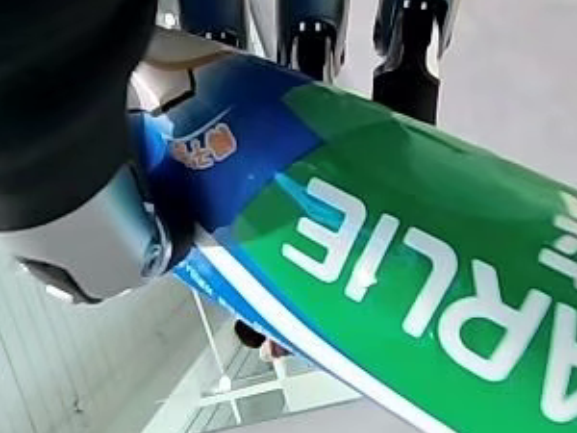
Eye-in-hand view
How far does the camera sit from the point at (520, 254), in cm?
10cm or so.
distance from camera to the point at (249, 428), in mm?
Depth: 449mm.
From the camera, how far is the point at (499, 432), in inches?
Estimated at 4in.
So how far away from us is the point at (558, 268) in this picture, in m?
Approximately 0.10m.
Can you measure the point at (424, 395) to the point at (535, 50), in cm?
That's roughly 31cm.
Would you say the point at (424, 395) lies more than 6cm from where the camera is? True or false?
true
